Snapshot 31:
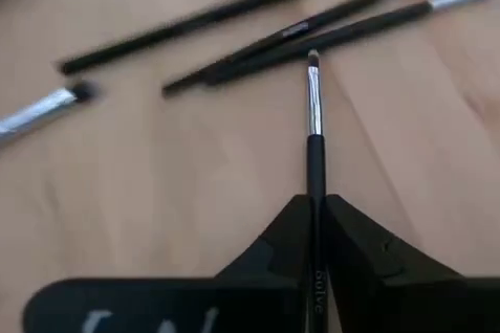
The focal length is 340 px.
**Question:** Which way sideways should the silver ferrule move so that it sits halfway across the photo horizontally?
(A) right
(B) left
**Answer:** (A) right

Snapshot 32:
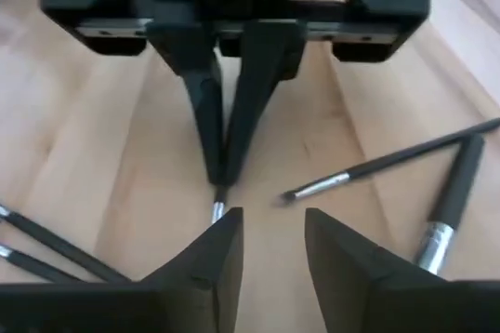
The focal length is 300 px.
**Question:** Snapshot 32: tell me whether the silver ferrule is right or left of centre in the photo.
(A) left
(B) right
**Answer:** (B) right

